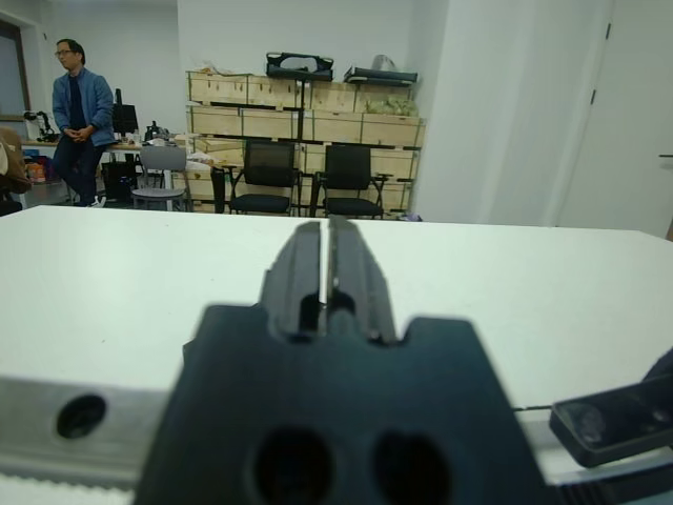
the person at pixel (77, 105) distance from lens - 219 centimeters
Distance (pixel (301, 102), the person at pixel (77, 105)) - 161 centimeters
pixel (168, 376) depth (from camera) - 21 centimeters
depth to pixel (301, 102) - 211 centimeters
depth of pixel (273, 42) - 246 centimeters
farther target (pixel (443, 24), pixel (72, 178)) - pixel (72, 178)
far object pixel (604, 142) vs pixel (663, 184) - pixel (604, 142)
distance pixel (663, 184) to pixel (273, 42) - 266 centimeters
